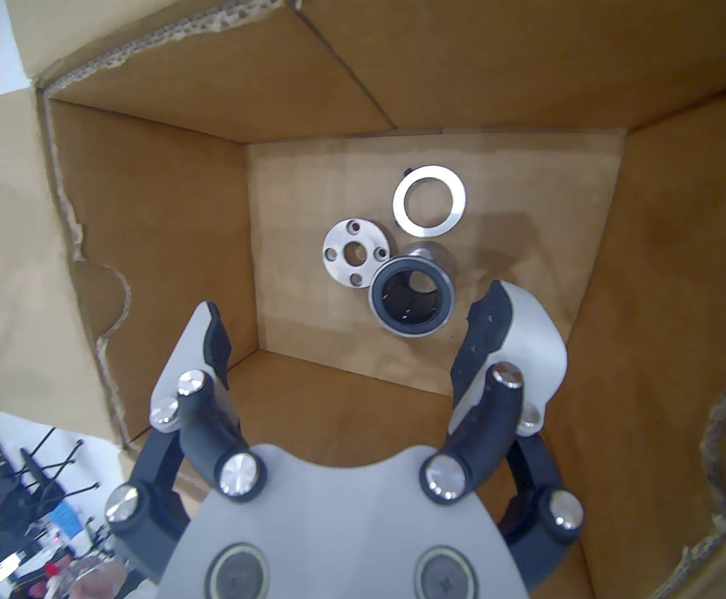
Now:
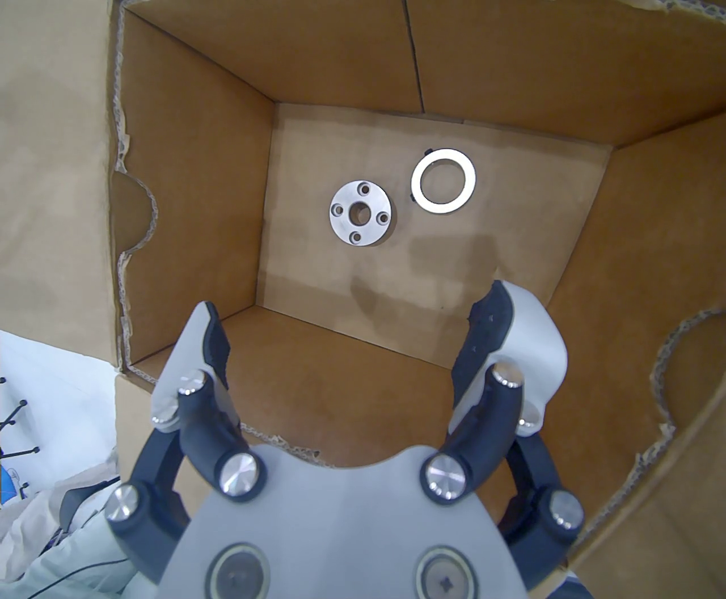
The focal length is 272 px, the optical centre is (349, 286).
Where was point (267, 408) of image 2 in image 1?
hidden
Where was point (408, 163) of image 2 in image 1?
[389, 187]
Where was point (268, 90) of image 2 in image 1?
[231, 135]
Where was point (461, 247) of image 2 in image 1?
[462, 269]
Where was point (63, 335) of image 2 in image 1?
[65, 419]
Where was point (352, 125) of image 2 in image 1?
[324, 155]
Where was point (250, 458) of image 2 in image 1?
on the gripper
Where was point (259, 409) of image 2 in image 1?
hidden
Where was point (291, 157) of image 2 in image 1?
[269, 197]
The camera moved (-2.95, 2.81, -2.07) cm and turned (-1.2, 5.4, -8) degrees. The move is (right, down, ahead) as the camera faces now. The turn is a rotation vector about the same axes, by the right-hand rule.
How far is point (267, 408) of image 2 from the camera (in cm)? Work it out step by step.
Same point in image 1: hidden, so can't triangulate
Depth by eye ≈ 18.5 cm
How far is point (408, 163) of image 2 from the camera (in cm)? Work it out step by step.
Same point in image 1: (389, 187)
Lens distortion: small
Corrected for the turn = (389, 187) rotated by (1.2, -5.4, 8) degrees = (377, 186)
Shift in x = 377 − 408 = -31 px
Pixels from centre = 377 − 349 = 28 px
Depth = (focal length × move right − pixels from centre × move ahead) ÷ shift = (272 × (-2.95) − 28 × (-2.07)) ÷ (-31) = (-802.4 − (-57.96)) ÷ (-31) = -744.44 ÷ (-31) = 24.0 cm
